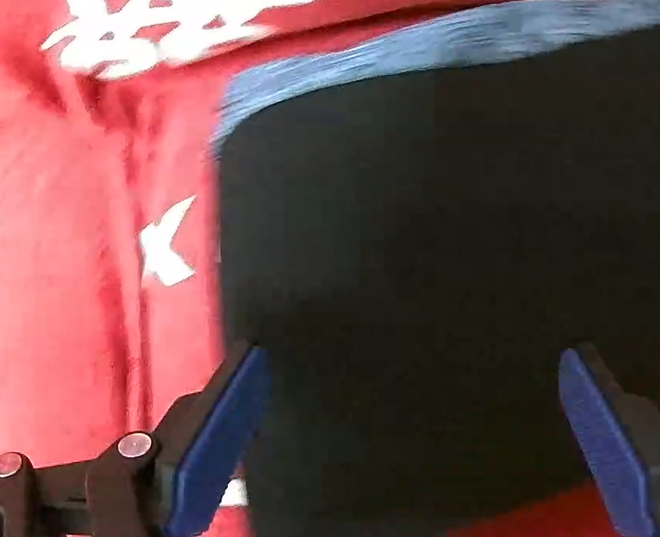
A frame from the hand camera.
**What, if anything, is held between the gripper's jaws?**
The jaws are open, and nothing is clearly gripped between them.

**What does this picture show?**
A close-up from a gripper's camera shows a dark piece of fabric with a blue-grey edge lying on red cloth with white markings.

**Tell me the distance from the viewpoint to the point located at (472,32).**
approximately 174 mm

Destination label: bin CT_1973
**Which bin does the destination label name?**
Bin CT_1973

